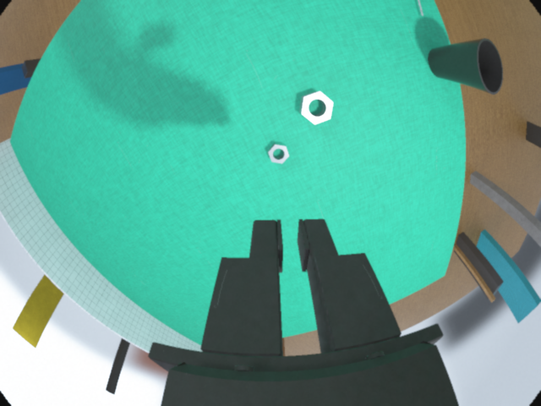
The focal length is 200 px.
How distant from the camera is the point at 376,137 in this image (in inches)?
10.78

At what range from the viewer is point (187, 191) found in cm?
31.8

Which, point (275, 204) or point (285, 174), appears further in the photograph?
point (275, 204)

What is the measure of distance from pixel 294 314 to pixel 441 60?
664 millimetres

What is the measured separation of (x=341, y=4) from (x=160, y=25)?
0.825 ft

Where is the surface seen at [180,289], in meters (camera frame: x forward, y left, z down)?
(0.467, 0.236, 0.227)

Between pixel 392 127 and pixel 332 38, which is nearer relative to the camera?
pixel 332 38

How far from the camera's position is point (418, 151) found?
0.927 ft

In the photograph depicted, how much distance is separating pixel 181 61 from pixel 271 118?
154 millimetres

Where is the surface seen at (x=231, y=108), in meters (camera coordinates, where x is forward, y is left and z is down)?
(0.253, 0.053, -0.128)

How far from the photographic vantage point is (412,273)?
18.21 inches

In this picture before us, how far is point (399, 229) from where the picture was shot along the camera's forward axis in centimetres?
37.2

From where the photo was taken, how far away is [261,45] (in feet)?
0.68

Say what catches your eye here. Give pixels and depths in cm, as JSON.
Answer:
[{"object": "cup", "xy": [453, 72], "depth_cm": 15.8}, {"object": "nut", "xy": [281, 157], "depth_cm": 28.5}]

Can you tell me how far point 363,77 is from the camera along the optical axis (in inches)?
8.96

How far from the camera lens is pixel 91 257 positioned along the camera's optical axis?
42.1cm

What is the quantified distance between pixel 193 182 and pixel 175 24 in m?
0.25

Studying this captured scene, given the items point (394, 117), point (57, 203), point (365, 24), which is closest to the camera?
point (365, 24)
